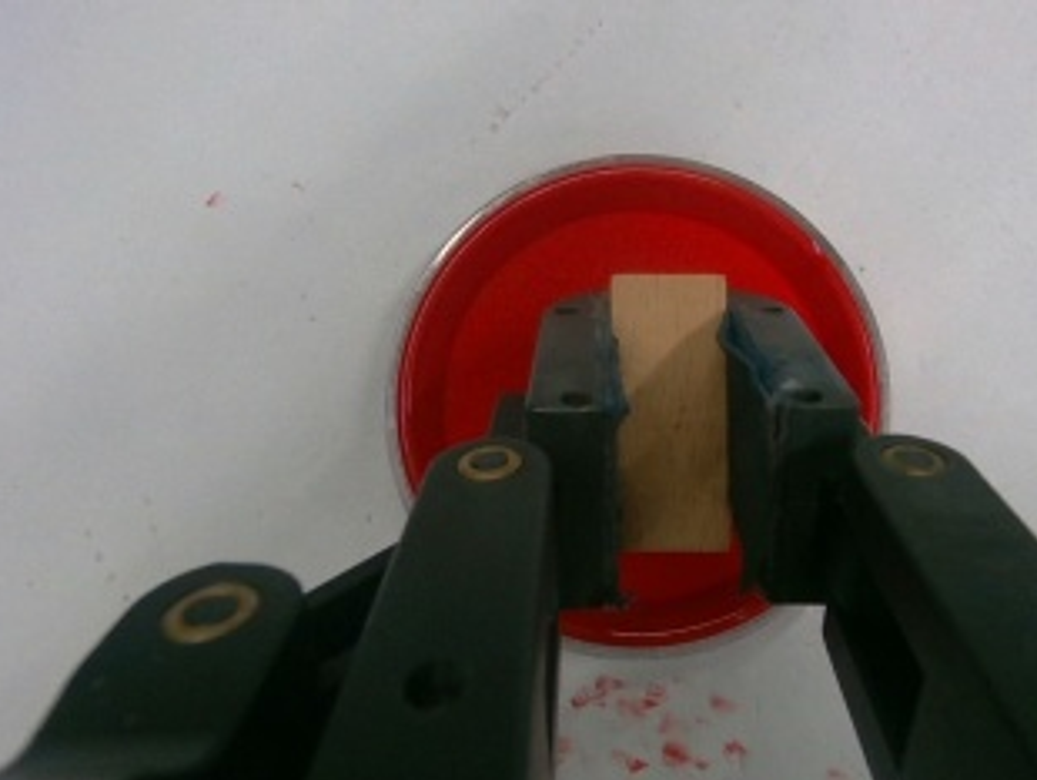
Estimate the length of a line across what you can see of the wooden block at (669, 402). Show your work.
Real size ≈ 3.8 cm
Opposite edges: (667, 275), (672, 549)
Apparent size = √((672 − 667)² + (549 − 275)²) = 274 px
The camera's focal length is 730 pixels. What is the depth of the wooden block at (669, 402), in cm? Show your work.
Depth = focal length × real size / apparent size = 730 × 3.8 / 274 = 10.1 cm
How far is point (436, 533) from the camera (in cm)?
6.7
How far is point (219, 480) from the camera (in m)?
0.129
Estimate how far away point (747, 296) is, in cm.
11.3
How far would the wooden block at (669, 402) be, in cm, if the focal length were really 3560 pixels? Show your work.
Depth = focal length × real size / apparent size = 3560 × 3.8 / 274 = 49.4 cm
